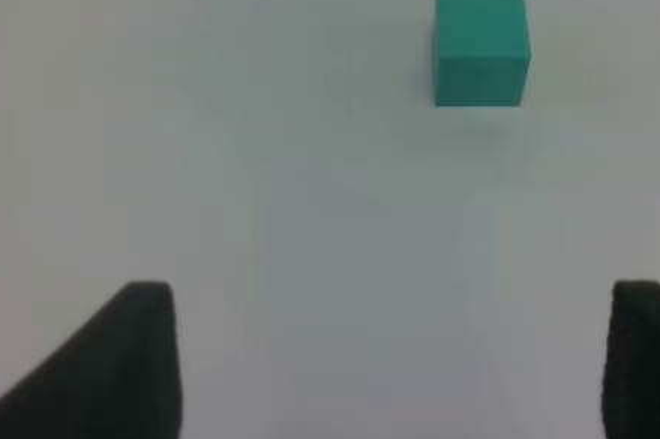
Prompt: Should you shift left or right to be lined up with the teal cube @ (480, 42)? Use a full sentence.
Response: In this image, the teal cube @ (480, 42) sits on the gripper's right.

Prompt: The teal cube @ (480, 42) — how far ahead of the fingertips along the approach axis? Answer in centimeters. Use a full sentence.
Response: In the pointing direction, the distance still to close between the jaws and the teal cube @ (480, 42) is 27.0 cm.

